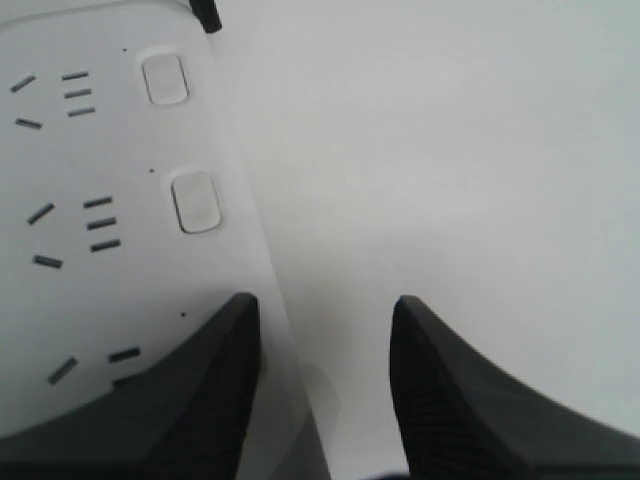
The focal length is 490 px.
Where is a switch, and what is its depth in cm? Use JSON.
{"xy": [194, 190], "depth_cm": 13.9}
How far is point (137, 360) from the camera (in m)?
0.12
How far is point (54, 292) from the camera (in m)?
0.13
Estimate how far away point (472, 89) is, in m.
0.19
